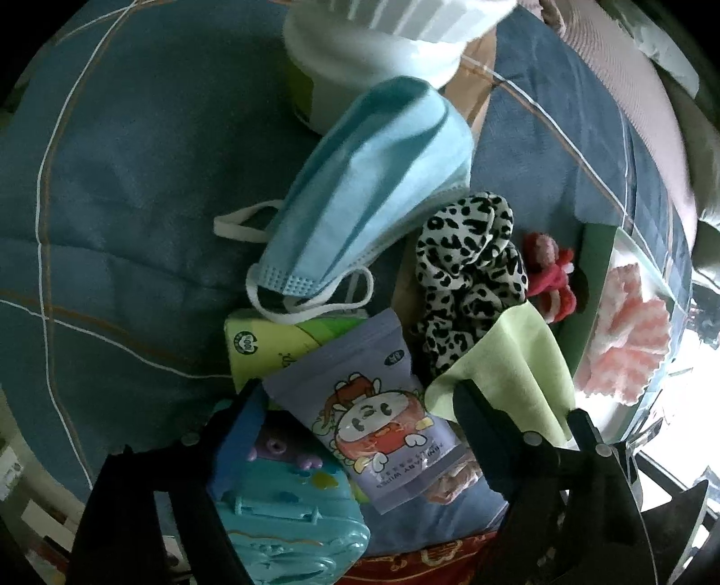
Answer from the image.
- camera-nearest of the spot at pixel column 360, row 389 and the spot at pixel column 506, row 474: spot at pixel column 506, row 474
- the spot at pixel column 360, row 389 / the spot at pixel column 500, row 350 distance (centimetres): 7
- the spot at pixel column 524, row 448 or the spot at pixel column 500, row 350 farther away: spot at pixel column 500, row 350
- real distance the spot at pixel column 506, row 474 to the spot at pixel column 526, row 112 (centimetres): 21
- measured depth of the spot at pixel column 349, row 362 (centimetres): 12
